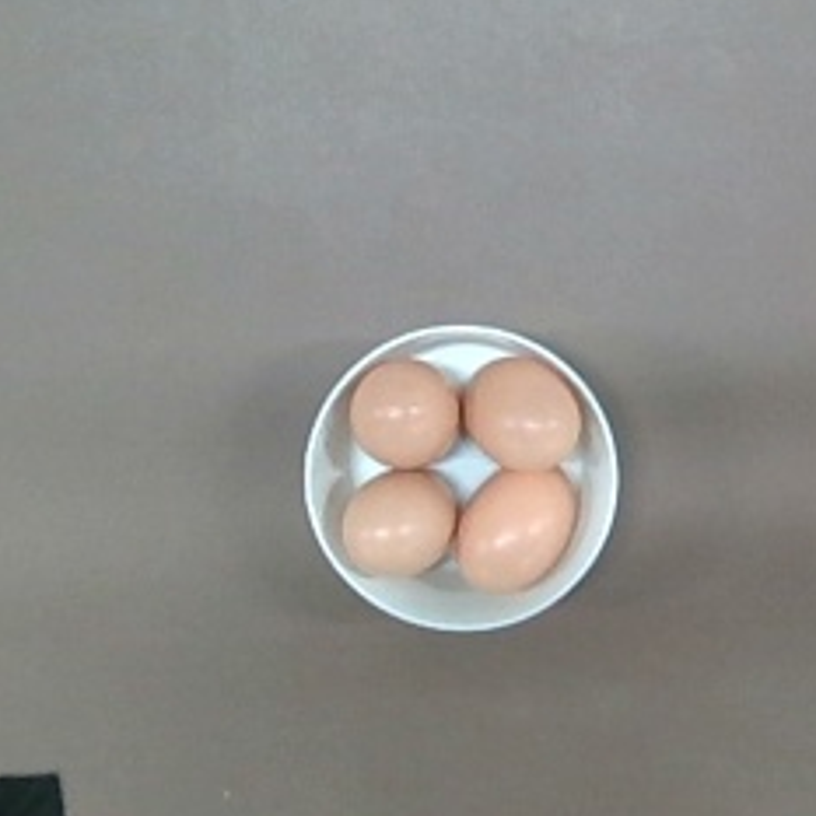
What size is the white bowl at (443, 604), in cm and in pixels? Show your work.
Real size ~ 12.2 cm
Edge pixels: (306, 479), (618, 479)
Size in the image = 618 - 306 = 312 px
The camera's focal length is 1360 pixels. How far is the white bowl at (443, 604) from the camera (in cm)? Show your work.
Distance from the camera = focal length * real size / size in the image = 1360 * 12.2 / 312 = 53.2 cm
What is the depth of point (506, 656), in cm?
57.4
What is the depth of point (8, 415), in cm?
55.7
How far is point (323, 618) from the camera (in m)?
0.570
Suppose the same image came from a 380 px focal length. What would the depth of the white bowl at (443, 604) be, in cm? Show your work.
Distance from the camera = focal length * real size / size in the image = 380 * 12.2 / 312 = 14.9 cm
